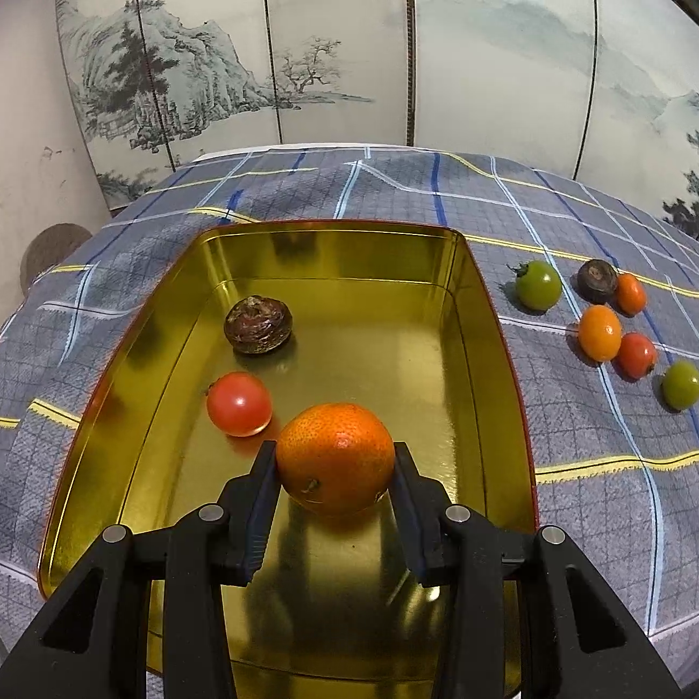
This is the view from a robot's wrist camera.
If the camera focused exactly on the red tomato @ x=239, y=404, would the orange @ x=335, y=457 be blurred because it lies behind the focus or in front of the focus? In front of the focus.
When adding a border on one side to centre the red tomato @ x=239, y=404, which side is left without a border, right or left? Right.
